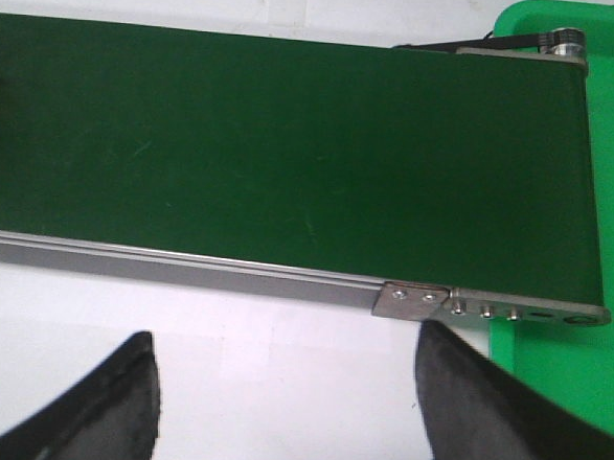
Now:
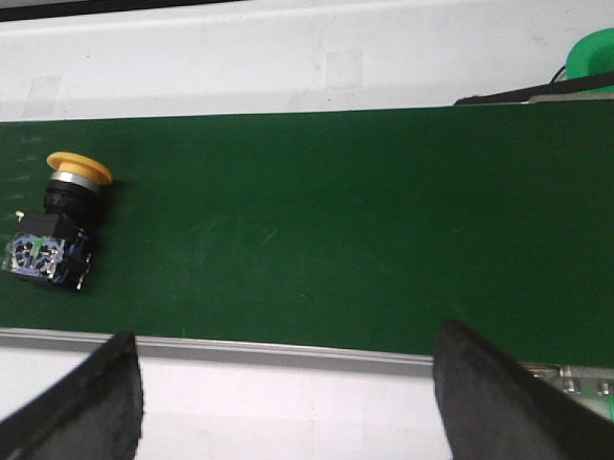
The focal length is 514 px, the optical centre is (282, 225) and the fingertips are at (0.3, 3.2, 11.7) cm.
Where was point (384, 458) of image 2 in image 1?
[287, 374]
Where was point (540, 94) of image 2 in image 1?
[467, 47]
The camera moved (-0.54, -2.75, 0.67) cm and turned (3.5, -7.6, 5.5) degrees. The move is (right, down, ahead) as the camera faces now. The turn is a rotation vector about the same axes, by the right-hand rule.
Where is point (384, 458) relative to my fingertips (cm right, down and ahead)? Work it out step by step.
Same point in image 1: (287, 374)
Lens distortion: small
Corrected for the turn = (287, 374) rotated by (-3.5, 7.6, -5.5) degrees = (373, 406)
Disparity in y = 406 - 458 = -52 px
Pixels from centre = 406 - 225 = 181 px
Depth = (focal length * move down - pixels from centre * move ahead) / disparity = (514 * (-2.75) - 181 * 0.67) / (-52) = (-1413.5 - 121.27) / (-52) = -1534.77 / (-52) = 29.5 cm
Right of the camera = (x - centre x) * depth / focal length = (384 - 282) * 29.5 / 514 = 5.9 cm
Down from the camera = (y - centre y) * depth / focal length = (458 - 225) * 29.5 / 514 = 13.4 cm
Offset = (right, down, depth) - fingertips = (5.9, 13.4, 29.5) - (0.3, 3.2, 11.7) = (5.6, 10.2, 17.8) cm
Between the fingers? no
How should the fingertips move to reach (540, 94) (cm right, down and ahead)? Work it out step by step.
Same point in image 1: (467, 47)
Lens distortion: small
Corrected for the turn = (467, 47) rotated by (-3.5, 7.6, -5.5) degrees = (526, 52)
Disparity in y = 52 - 94 = -42 px
Pixels from centre = 52 - 225 = -173 px
Depth = (focal length * move down - pixels from centre * move ahead) / disparity = (514 * (-2.75) - (-173) * 0.67) / (-42) = (-1413.5 - (-115.91)) / (-42) = -1297.59 / (-42) = 30.9 cm
Right of the camera: about 15.3 cm
Down from the camera: about -7.8 cm
Offset = (right, down, depth) - fingertips = (15.3, -7.8, 30.9) - (0.3, 3.2, 11.7) = (15.0, -11.0, 19.2) cm
Between the fingers? no
